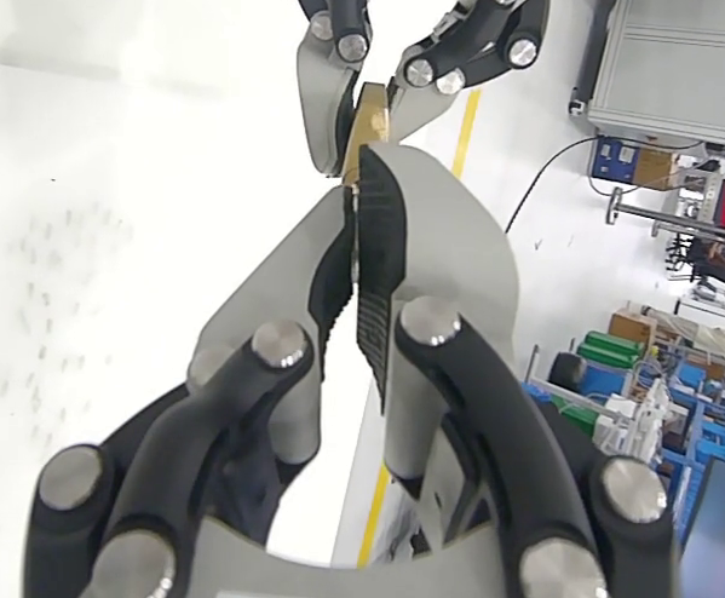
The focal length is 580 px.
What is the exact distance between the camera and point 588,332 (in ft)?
16.419

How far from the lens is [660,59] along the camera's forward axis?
273.2 cm

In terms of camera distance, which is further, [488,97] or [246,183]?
[488,97]

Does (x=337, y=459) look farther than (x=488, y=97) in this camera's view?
No

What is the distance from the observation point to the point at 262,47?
346 mm

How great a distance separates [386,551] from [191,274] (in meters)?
2.670

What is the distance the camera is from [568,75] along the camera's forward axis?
284.3cm

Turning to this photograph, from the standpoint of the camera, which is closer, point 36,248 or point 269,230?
point 36,248

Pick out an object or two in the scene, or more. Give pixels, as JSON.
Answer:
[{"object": "small brass padlock", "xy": [373, 115]}]

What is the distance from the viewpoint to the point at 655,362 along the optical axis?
5833mm

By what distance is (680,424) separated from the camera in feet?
16.150

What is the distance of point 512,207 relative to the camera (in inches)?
109.37

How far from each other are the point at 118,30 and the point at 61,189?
0.088 metres

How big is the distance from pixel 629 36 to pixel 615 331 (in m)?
3.597

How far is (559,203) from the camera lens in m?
3.339

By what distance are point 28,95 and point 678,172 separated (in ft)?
13.033

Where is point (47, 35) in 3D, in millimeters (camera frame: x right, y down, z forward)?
(-148, -122, 243)

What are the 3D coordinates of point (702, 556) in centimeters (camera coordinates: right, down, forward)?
(113.3, 84.6, 208.6)
